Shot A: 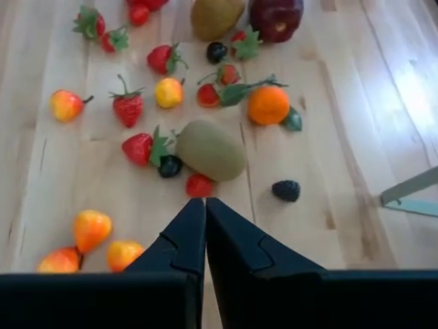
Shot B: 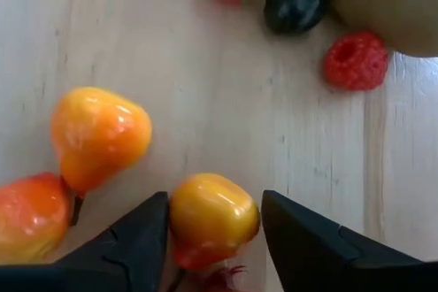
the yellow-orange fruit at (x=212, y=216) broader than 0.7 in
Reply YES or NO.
YES

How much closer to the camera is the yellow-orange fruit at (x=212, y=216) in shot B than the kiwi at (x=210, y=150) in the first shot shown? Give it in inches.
7.3 in

